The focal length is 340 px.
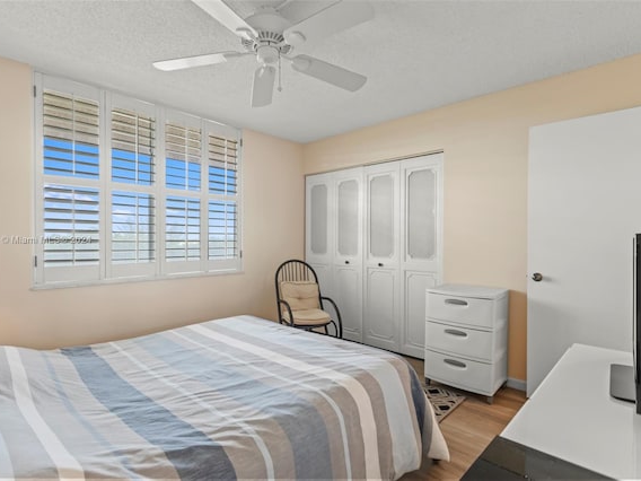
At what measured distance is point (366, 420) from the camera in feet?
5.20

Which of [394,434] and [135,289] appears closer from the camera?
[394,434]

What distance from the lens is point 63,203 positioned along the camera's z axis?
8.40ft

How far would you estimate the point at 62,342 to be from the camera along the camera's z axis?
2548 millimetres

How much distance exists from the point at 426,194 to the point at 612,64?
1.63 m

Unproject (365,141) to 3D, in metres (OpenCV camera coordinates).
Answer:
(0.51, -1.13, 3.93)

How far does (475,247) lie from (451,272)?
323 mm

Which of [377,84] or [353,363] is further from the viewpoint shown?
[377,84]

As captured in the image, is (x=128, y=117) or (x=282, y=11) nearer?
(x=282, y=11)

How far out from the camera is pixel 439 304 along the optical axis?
2927 mm

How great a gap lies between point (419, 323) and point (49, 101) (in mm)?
3778

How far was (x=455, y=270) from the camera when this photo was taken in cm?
327

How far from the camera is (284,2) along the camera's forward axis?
1.76 m

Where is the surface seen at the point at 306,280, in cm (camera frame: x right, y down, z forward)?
(-19, 52, 445)

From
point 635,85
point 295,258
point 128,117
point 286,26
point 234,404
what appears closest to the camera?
point 234,404

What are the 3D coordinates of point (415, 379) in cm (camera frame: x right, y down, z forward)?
(54, 79, 195)

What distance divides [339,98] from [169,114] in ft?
5.24

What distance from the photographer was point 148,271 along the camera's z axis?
120 inches

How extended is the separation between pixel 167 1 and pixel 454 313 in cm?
286

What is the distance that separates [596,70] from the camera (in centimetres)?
254

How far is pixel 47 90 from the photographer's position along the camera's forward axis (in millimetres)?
2497

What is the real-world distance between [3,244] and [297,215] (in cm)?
293

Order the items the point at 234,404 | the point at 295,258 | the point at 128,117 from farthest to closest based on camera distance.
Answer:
the point at 295,258 > the point at 128,117 > the point at 234,404
